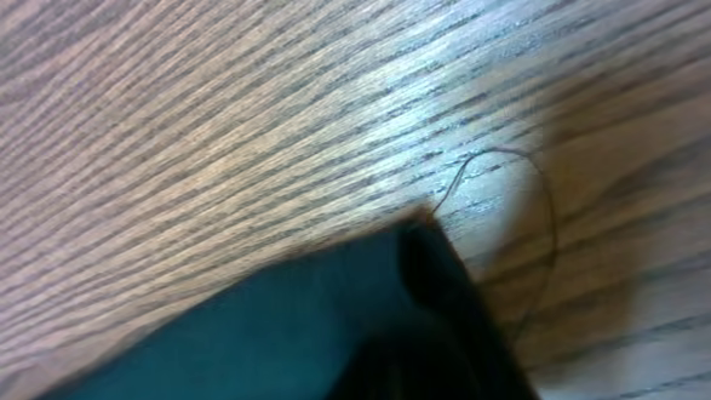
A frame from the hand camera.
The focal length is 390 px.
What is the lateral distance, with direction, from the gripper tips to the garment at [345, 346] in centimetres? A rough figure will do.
1 left
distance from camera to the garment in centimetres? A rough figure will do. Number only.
10
